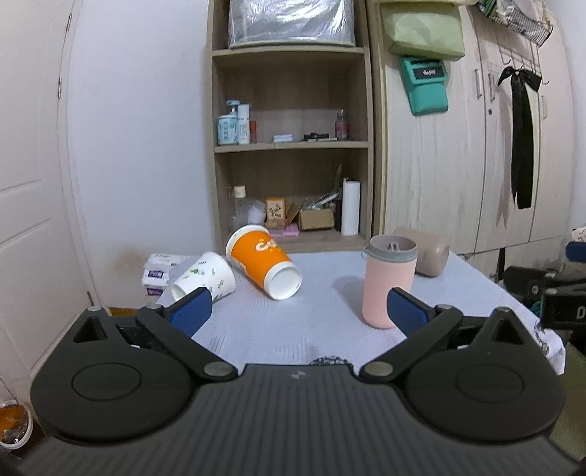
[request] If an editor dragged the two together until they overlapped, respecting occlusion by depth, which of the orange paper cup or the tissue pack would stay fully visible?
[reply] The orange paper cup
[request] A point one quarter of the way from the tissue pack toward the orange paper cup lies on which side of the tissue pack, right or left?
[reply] Right
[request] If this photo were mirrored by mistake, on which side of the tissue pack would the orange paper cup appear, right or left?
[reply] Left
